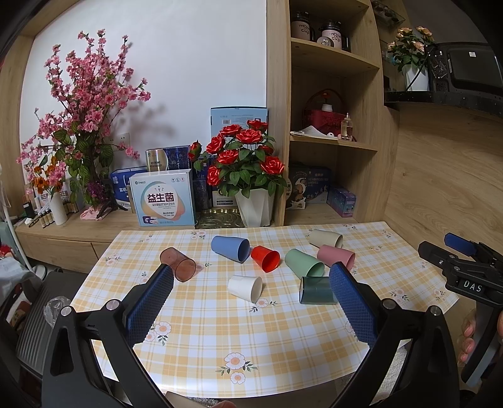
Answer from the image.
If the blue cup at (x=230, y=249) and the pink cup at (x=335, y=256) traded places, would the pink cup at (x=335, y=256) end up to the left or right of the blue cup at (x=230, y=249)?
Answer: Left
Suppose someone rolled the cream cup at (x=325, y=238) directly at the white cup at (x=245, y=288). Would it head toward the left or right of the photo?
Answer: Left
